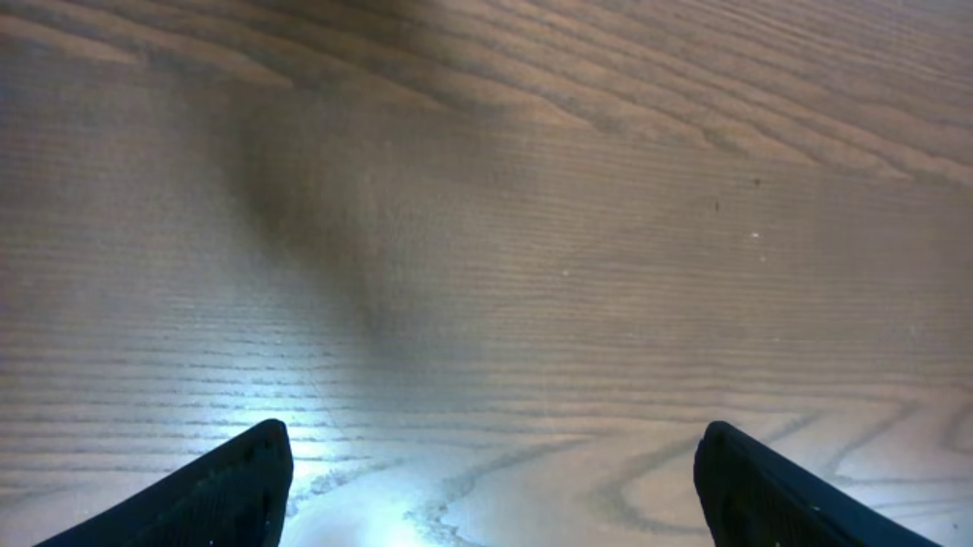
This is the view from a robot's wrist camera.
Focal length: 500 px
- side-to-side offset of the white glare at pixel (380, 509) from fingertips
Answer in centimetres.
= 5.6 to the left
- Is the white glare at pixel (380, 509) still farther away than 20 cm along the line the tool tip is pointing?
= no
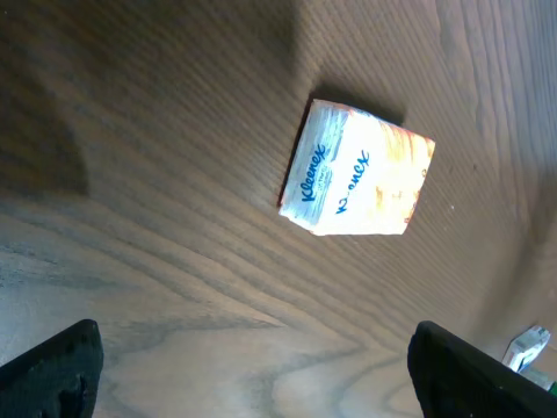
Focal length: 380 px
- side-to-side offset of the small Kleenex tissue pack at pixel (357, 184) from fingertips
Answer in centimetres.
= 4.5 to the right
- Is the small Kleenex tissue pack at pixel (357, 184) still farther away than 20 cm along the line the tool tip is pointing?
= no
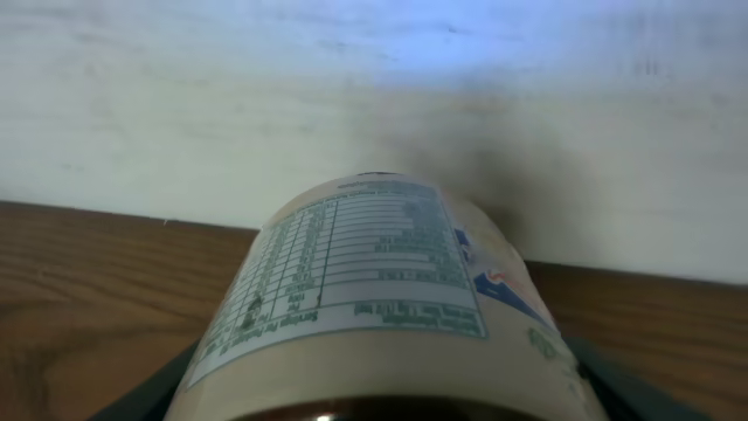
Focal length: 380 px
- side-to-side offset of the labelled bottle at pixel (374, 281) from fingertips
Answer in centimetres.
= 0.1 to the right
